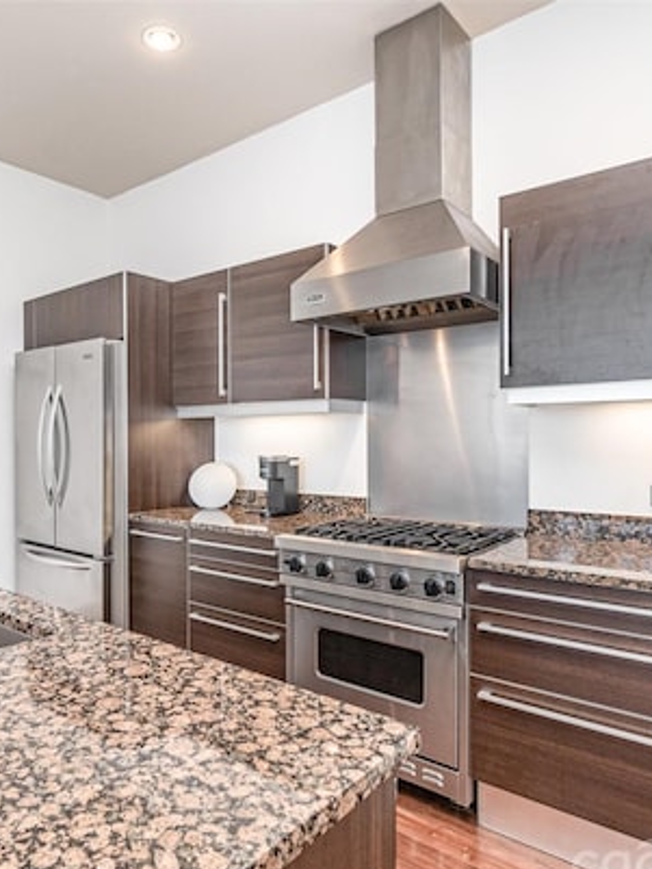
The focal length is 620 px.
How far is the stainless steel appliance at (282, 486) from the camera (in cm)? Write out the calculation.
Endpoints: (278, 455), (278, 516)
Actual span ≈ 31.3 cm
Span in the image = 516 - 455 = 61 px
Distance = focal length × actual span / span in the image = 620 × 31.3 / 61 = 318.1 cm
